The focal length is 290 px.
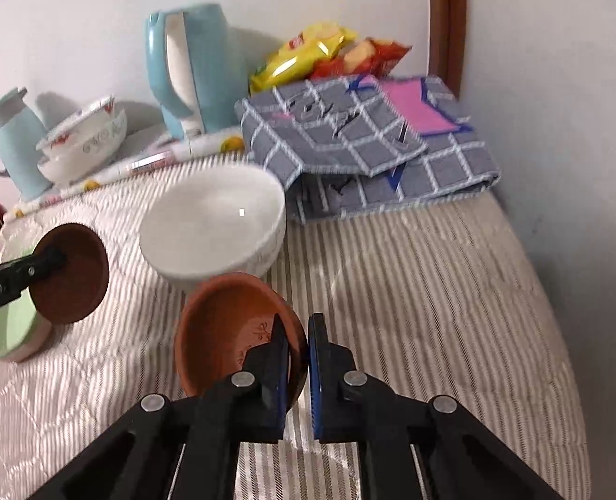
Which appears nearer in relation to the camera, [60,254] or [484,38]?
[60,254]

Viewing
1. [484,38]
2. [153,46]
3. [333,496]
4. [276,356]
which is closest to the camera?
[276,356]

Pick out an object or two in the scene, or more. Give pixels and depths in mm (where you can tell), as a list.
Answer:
- white wall (575, 117)
- orange-brown bowl (227, 329): 129 mm

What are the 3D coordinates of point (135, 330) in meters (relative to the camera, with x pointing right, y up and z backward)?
(-0.156, -0.074, -0.222)

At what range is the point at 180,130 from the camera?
1.213 ft

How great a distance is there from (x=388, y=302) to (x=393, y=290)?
0.01 metres

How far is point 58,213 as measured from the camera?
1.162 feet

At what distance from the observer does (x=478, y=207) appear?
0.892 feet

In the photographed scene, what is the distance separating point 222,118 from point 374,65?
0.22 meters

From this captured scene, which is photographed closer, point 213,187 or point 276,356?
point 276,356

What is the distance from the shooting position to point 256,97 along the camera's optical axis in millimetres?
314

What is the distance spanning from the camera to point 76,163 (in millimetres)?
334

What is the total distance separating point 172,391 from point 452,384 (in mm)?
210

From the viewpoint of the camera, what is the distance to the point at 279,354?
90mm

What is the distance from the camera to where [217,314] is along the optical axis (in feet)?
0.42

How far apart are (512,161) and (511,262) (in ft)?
0.78

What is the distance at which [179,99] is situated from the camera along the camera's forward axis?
29.5cm

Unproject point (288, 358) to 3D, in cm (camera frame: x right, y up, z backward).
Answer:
(-0.6, -3.6, -9.2)
